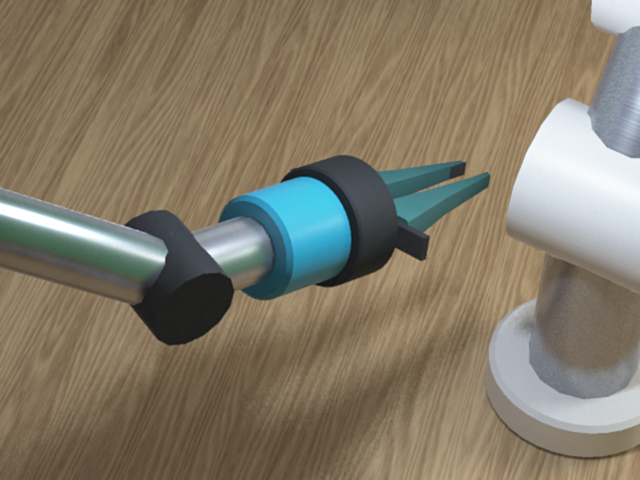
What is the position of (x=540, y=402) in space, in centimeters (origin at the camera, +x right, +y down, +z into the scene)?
(16.0, 11.8, 160.9)

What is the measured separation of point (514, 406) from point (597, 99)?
24.7 centimetres

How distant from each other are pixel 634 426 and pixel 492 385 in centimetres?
10.9

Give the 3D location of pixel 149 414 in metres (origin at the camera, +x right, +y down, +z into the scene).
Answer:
(-0.125, 0.128, 1.628)

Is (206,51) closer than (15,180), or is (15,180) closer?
(15,180)

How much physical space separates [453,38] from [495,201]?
0.204 metres

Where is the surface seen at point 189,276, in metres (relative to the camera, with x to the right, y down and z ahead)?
(-0.075, 0.021, 1.280)

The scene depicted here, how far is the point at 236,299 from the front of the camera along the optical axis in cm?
171.3

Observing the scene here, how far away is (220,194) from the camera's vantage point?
5.881 ft

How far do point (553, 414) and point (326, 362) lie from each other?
7.15 inches

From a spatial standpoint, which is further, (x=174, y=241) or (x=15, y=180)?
(x=15, y=180)

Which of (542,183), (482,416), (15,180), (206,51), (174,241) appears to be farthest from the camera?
(206,51)

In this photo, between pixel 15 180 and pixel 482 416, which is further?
pixel 15 180

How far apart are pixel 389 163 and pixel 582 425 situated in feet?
1.088

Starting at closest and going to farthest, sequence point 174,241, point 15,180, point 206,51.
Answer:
1. point 174,241
2. point 15,180
3. point 206,51

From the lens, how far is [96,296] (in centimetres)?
170.7

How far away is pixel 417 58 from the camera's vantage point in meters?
1.923

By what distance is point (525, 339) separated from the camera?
1.652 meters

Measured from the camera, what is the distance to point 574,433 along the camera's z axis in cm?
159.8

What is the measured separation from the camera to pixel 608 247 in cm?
148.2

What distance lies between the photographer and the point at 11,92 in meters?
1.865

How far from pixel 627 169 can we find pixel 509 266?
29.0 cm

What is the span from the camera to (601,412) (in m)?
1.605
